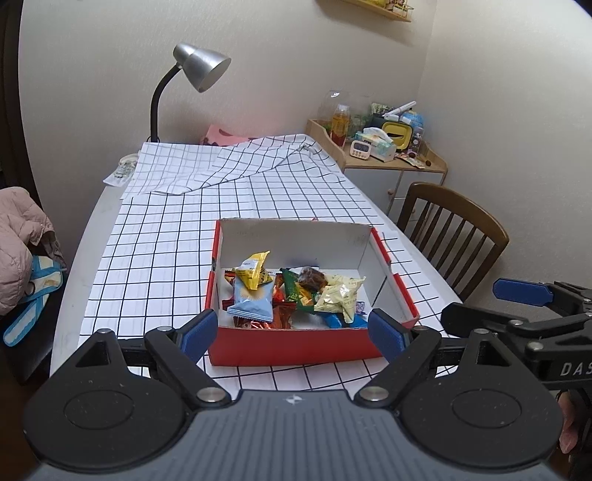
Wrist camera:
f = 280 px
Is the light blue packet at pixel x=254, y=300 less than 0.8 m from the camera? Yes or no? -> Yes.
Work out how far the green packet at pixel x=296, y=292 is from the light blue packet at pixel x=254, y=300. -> 0.086 m.
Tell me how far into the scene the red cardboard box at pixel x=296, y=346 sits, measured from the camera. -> 0.335 m.
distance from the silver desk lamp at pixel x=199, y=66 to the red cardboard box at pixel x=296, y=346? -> 0.753 m.
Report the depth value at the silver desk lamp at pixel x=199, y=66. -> 0.636 m.
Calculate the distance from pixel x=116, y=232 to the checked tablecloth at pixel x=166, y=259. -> 0.169 m.
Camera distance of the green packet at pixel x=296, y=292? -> 0.434 m.
